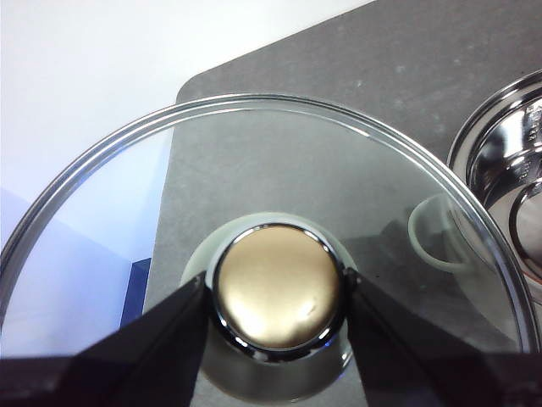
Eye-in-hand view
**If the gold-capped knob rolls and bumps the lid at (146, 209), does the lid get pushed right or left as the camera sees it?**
left

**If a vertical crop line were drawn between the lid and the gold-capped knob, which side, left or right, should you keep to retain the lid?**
left

